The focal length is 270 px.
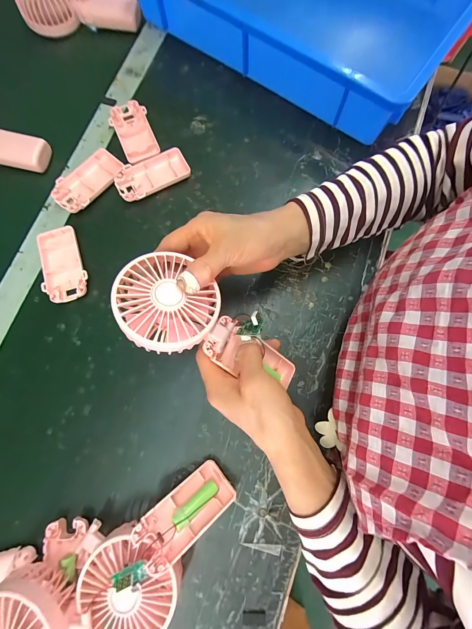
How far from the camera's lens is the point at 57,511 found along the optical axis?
0.293m

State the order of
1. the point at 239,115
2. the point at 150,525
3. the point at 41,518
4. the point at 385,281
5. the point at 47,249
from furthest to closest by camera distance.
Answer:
the point at 239,115 > the point at 47,249 > the point at 41,518 > the point at 150,525 > the point at 385,281

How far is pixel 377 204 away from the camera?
272 millimetres

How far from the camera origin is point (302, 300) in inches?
13.17

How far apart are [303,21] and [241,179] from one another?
0.402 meters

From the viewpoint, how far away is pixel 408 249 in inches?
9.05

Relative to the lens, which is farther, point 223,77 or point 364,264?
point 223,77

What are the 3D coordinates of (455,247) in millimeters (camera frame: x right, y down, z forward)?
(150, -46, 187)

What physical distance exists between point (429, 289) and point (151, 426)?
0.965 ft

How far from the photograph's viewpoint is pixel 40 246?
1.125ft

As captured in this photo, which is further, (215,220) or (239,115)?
(239,115)

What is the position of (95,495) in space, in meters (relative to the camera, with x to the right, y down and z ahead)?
(-0.153, 0.197, 0.297)

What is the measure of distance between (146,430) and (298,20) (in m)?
0.746

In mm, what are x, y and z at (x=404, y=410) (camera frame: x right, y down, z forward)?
(110, 63, 179)

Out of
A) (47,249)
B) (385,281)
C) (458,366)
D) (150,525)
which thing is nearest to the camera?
(458,366)

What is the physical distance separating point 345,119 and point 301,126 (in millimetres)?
59

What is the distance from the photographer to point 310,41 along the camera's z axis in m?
0.517

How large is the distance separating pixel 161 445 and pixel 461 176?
0.402m

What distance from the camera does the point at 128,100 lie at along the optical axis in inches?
15.22

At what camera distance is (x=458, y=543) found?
0.431 feet

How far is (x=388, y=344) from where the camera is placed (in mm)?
194

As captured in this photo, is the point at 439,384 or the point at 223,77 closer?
the point at 439,384

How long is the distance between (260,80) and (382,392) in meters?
0.444
